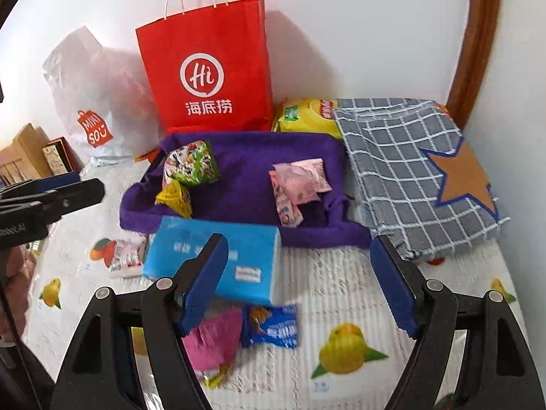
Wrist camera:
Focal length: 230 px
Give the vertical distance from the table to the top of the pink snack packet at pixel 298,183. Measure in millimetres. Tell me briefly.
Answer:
It reaches 50 millimeters.
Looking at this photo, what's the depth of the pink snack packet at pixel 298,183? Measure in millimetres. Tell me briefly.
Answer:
317 millimeters, roughly.
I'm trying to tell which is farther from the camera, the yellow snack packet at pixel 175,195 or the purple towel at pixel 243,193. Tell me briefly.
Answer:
The purple towel is further away.
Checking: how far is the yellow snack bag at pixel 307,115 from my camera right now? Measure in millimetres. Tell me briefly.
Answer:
444 millimeters.
